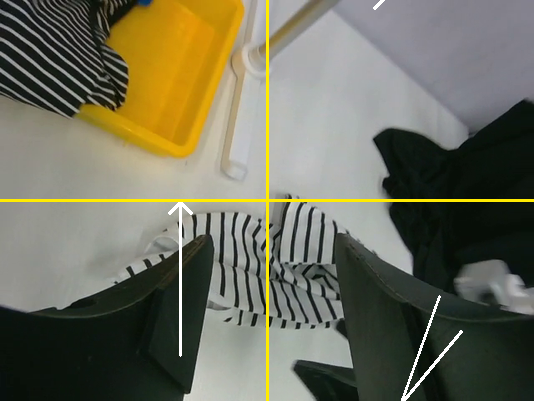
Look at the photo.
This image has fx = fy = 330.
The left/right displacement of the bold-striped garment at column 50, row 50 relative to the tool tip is 174 mm to the left.
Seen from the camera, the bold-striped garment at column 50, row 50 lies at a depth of 250 mm.
